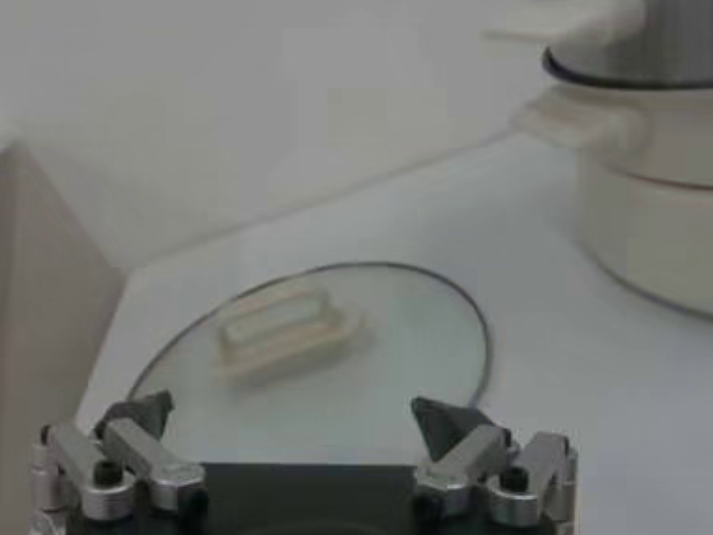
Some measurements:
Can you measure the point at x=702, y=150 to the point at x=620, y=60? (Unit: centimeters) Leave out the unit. 6.0
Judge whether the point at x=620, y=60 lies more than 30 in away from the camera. no
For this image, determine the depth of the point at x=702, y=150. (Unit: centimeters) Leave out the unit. 32.6
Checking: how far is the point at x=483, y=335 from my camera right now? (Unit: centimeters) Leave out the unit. 43.2
